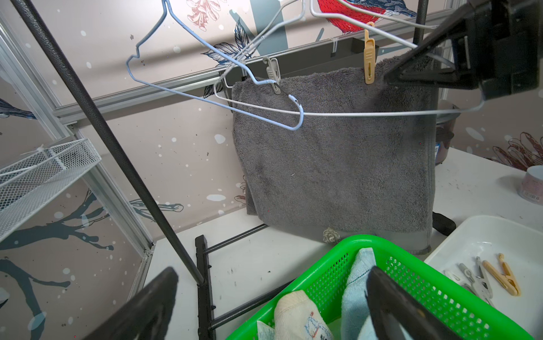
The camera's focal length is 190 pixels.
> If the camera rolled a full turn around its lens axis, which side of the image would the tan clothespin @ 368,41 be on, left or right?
Right.
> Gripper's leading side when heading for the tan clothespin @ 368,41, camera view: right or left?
Right.
